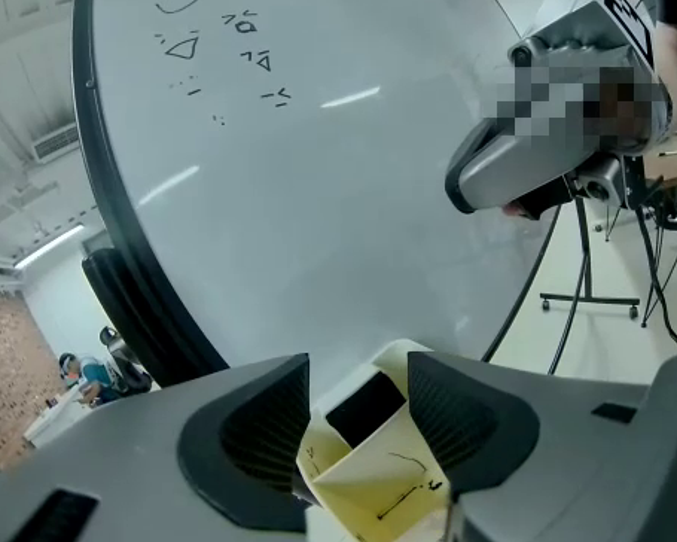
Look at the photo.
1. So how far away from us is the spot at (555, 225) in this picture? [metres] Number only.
0.411
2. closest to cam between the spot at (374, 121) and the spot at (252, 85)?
spot at (252, 85)
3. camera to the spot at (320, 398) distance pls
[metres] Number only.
0.168
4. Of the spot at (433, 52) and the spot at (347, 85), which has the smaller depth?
spot at (347, 85)
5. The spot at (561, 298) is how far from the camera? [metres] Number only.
0.395
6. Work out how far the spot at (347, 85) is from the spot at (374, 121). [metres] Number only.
0.040
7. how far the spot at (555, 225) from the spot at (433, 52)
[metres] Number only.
0.512
